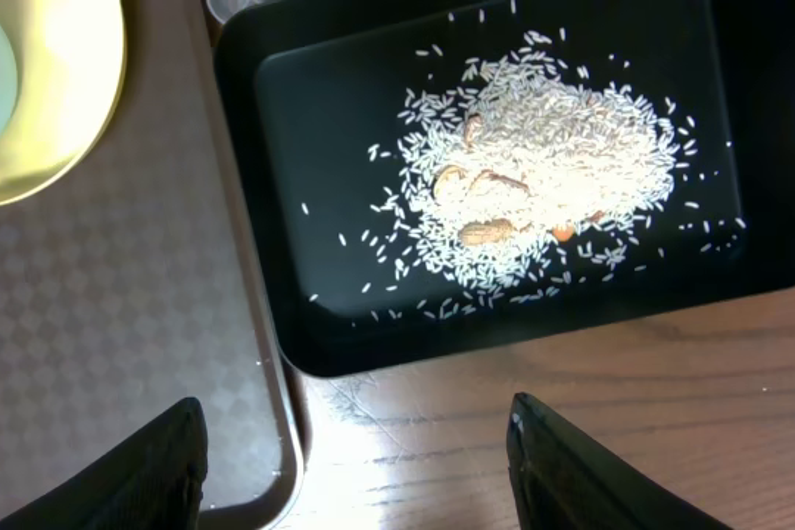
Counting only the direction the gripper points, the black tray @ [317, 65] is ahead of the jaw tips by 21.6 centimeters.
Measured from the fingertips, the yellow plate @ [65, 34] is 28.7 centimeters away.
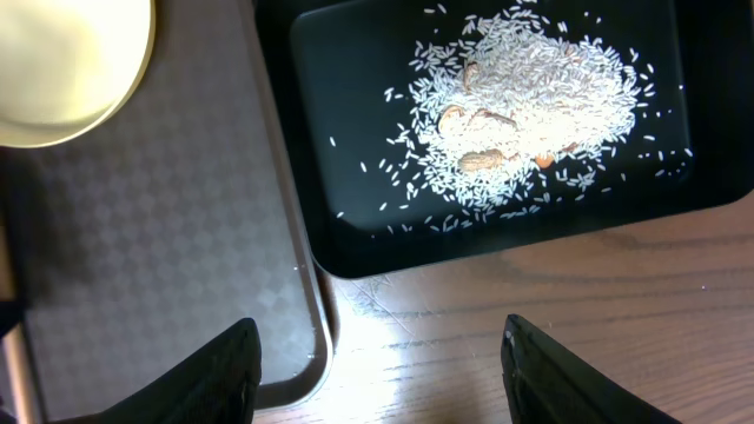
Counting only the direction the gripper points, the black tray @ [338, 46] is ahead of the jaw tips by 20.8 centimeters.
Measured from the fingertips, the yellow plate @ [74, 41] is 30.8 centimeters away.
